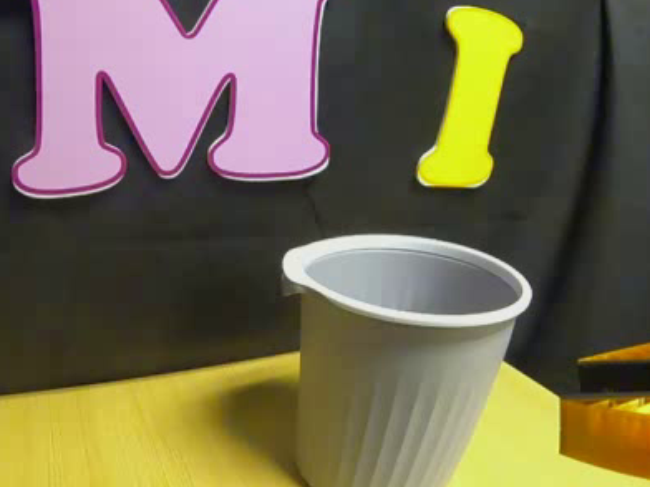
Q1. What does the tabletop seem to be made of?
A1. It seems to be made of wood or a wood-look material.

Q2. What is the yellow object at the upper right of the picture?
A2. A letter I

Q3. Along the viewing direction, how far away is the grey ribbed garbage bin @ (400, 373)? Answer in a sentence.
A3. The camera sees the grey ribbed garbage bin @ (400, 373) at a depth of 40.6 cm.

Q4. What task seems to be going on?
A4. Possibly approaching or handling a bin

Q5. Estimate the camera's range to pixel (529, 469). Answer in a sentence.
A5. The range from the camera to pixel (529, 469) is 54.9 cm.

